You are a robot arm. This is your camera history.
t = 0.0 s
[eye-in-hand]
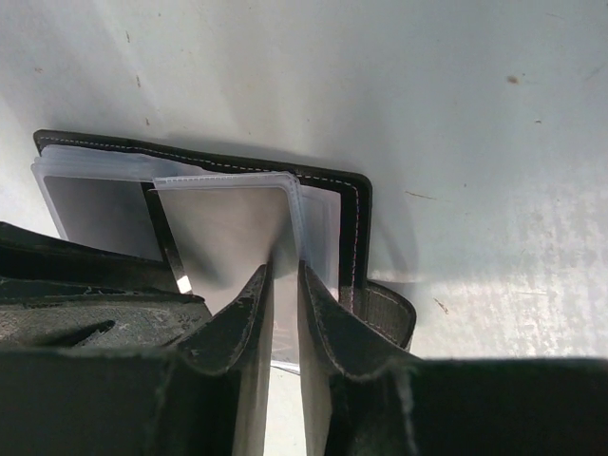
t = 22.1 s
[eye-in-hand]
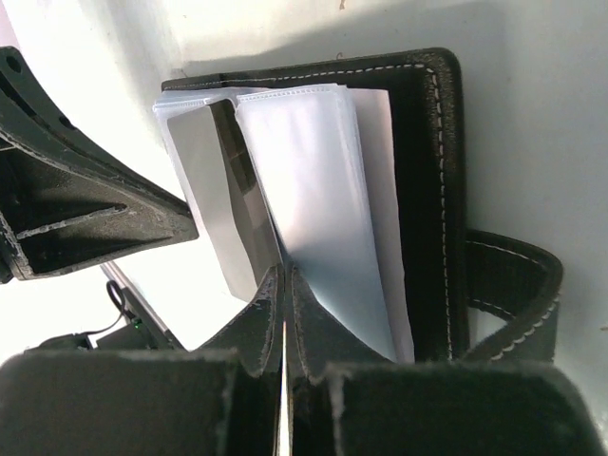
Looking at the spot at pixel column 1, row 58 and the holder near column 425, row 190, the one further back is the spot at pixel column 1, row 58.
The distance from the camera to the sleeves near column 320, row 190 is 11.8 cm.
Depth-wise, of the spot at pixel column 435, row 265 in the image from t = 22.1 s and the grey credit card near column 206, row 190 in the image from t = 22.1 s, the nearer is the spot at pixel column 435, row 265 in the image from t = 22.1 s.
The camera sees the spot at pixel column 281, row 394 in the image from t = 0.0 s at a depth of 21.3 cm.
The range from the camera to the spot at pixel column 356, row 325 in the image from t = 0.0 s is 9.1 cm.
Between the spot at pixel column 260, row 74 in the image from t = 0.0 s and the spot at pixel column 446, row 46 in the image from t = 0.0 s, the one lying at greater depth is the spot at pixel column 260, row 74 in the image from t = 0.0 s.
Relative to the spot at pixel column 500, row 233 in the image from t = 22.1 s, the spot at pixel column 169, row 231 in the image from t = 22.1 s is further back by 10.2 cm.
